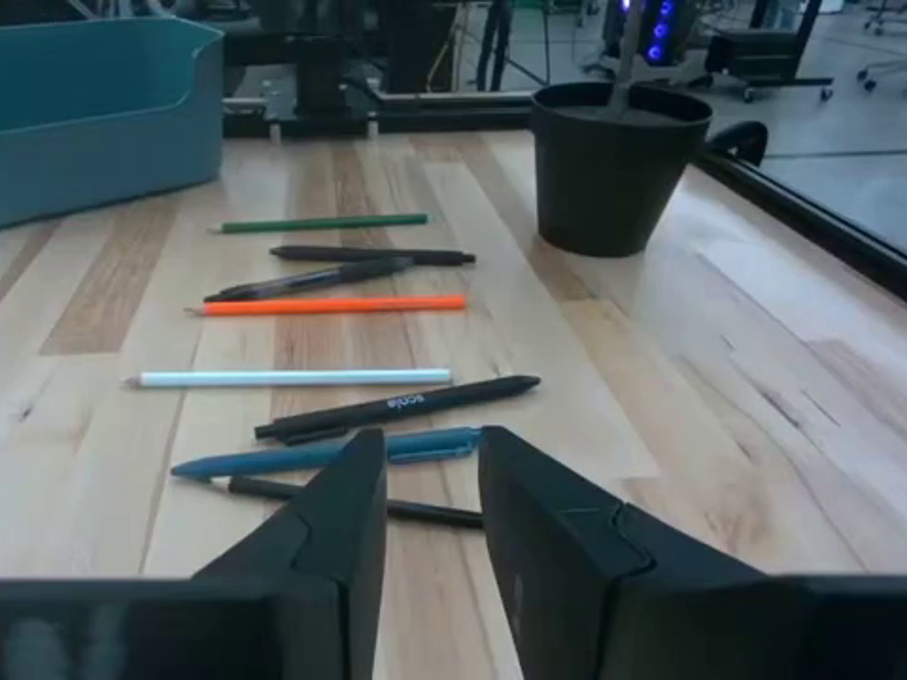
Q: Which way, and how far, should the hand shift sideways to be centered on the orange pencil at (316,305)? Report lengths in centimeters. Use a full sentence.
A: The sideways correction needed to align the end effector with the orange pencil at (316,305) is 4.7 cm left.
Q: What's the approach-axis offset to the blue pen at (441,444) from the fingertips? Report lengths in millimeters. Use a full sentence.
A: Only counting the approach direction, the blue pen at (441,444) is forward of the fingertip plane by 151 mm.
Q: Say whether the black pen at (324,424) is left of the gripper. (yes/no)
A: Yes.
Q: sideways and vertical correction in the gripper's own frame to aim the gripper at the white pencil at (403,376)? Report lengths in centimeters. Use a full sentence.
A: Aligning the claw with the white pencil at (403,376) in the gripper's own frame takes 0.4 cm right and 7.4 cm down.
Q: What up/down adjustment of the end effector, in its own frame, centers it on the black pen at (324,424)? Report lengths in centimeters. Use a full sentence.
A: The TCP, moving up or down in the gripper frame to center on the black pen at (324,424), needs to go 8.3 cm down.
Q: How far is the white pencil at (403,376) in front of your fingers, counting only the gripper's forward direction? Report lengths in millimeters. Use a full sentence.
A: Only counting the approach direction, the white pencil at (403,376) is forward of the fingertip plane by 200 mm.
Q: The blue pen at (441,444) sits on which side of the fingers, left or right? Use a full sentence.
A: Aligning the TCP with the blue pen at (441,444) requires a shift to the right.
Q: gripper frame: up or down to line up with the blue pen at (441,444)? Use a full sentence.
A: For pointing at the blue pen at (441,444), the required vertical shift in the end effector's frame is down.
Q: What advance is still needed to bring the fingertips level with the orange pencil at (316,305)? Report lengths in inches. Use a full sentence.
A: The forward distance from the fingertips along the approach axis to the orange pencil at (316,305) is 10.6 in.
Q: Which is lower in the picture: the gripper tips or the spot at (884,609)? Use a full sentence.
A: The spot at (884,609) is lower in the picture.
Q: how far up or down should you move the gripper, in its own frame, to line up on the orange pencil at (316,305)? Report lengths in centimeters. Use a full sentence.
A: The up/down move of the end effector in its own frame that lines it up with the orange pencil at (316,305) is 5.6 cm down.
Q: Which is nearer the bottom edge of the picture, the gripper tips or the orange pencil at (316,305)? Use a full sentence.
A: The gripper tips are closer to the bottom edge than the orange pencil at (316,305).
